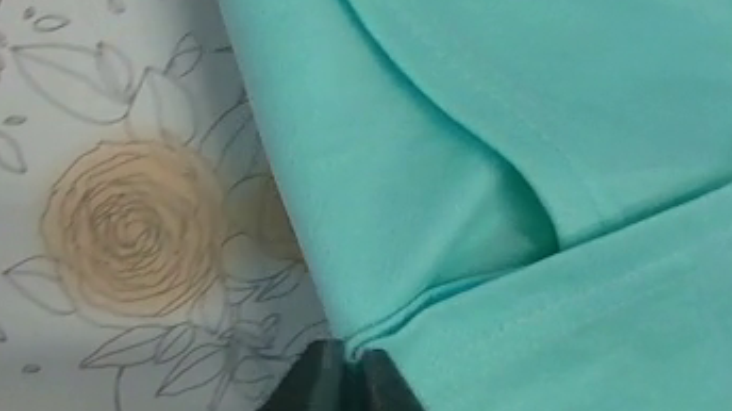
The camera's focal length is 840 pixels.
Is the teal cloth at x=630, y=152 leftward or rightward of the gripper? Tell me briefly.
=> Easy: right.
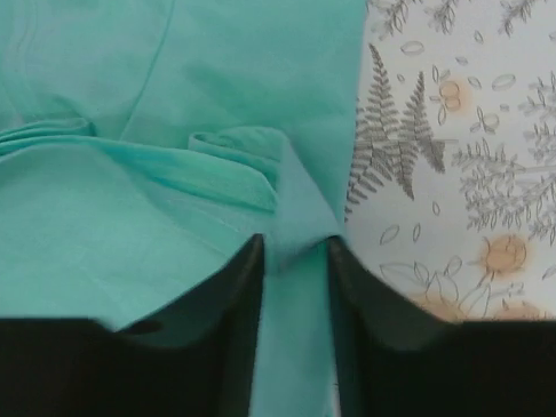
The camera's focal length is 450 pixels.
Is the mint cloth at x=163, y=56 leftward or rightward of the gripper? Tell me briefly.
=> Easy: left.
